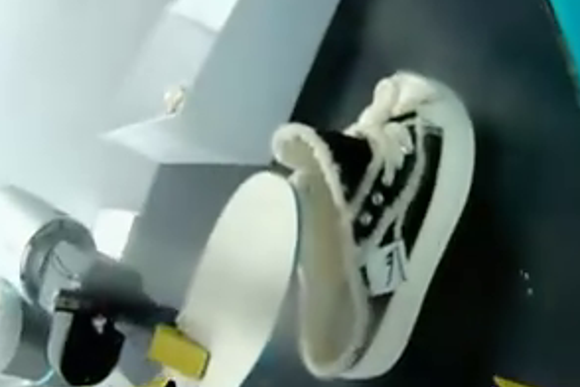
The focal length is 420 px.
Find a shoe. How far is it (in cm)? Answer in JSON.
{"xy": [383, 186], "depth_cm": 28.1}
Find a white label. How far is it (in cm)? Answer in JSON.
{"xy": [383, 265], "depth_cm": 28.4}
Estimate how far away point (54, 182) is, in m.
1.324
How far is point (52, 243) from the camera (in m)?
0.318
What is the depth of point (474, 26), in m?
0.366
